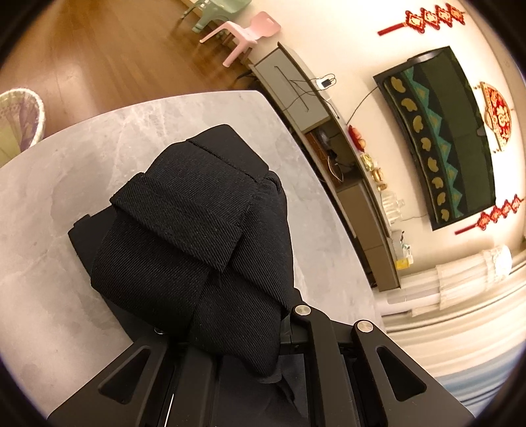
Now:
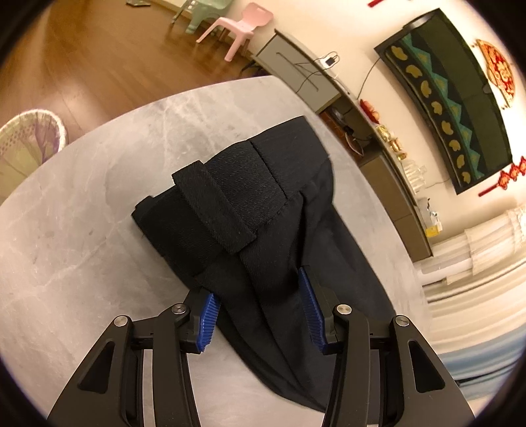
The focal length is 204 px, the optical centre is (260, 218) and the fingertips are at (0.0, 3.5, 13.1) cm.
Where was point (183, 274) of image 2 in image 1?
[105, 297]
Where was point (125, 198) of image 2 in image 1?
[67, 214]
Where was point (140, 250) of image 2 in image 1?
[74, 267]
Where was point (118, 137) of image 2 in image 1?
[73, 147]
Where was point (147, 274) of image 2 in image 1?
[79, 291]
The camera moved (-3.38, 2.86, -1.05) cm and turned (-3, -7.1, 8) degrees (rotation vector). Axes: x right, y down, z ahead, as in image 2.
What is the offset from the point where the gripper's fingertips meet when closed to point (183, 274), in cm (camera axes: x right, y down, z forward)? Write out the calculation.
Match in image 1: (105, 297)
Lens distortion: too large to triangulate
Estimated depth ~ 15.5 cm
Right of the camera ~ -6.4 cm
Down from the camera ~ 4.7 cm
From the fingertips = (right, down, depth) - fingertips = (-6.4, 4.7, 15.5) - (0.0, 3.5, 13.1) = (-6.4, 1.2, 2.4) cm
Between the fingers? no
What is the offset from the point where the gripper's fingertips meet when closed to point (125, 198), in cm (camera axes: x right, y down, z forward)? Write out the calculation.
Match in image 1: (67, 214)
Lens distortion: too large to triangulate
Estimated depth ~ 14.4 cm
Right of the camera ~ -11.4 cm
Down from the camera ~ -1.6 cm
From the fingertips = (right, down, depth) - fingertips = (-11.4, -1.6, 14.4) - (0.0, 3.5, 13.1) = (-11.4, -5.1, 1.3) cm
Between the fingers? no
